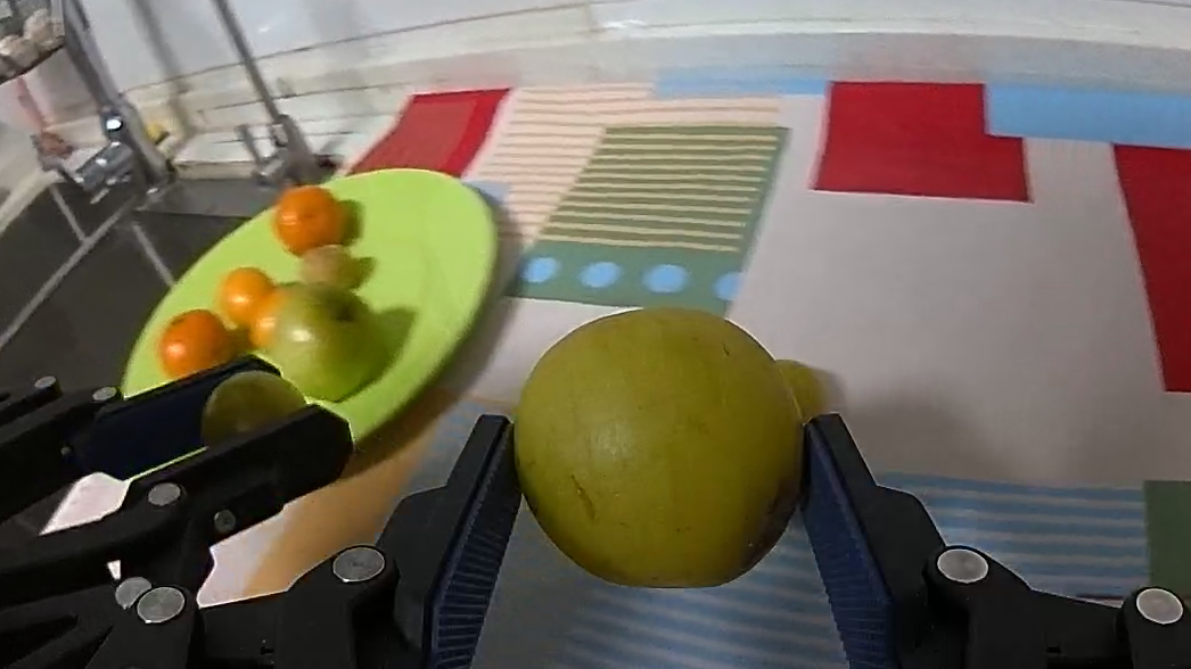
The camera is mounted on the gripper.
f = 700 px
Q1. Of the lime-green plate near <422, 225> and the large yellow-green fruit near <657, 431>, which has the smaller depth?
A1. The large yellow-green fruit.

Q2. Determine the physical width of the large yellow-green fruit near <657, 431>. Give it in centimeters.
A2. 4.6cm.

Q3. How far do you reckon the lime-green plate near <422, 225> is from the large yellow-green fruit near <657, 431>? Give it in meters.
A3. 0.284m.

